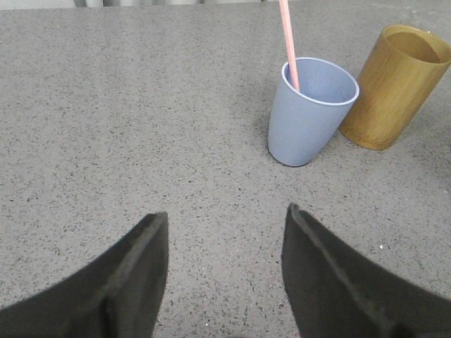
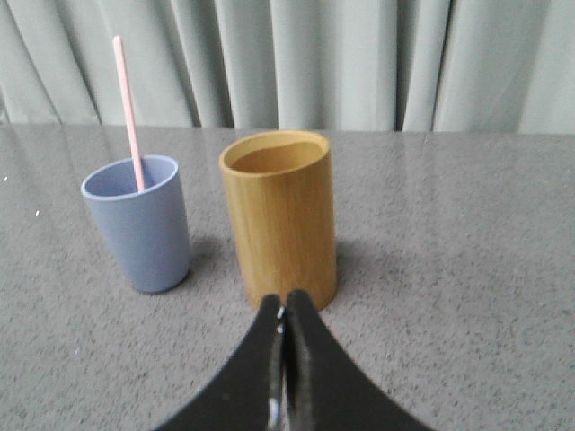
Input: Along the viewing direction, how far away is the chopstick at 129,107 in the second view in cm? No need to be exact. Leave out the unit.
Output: 40
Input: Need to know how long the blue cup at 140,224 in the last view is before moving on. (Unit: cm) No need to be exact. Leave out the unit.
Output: 12
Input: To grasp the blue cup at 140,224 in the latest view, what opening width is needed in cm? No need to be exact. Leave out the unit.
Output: 7
